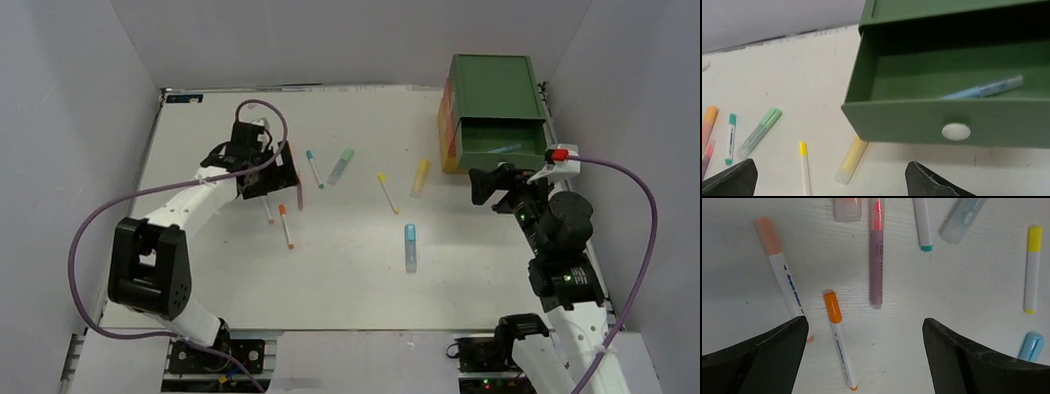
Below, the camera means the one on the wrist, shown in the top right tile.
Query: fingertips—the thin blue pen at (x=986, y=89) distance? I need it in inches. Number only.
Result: 8
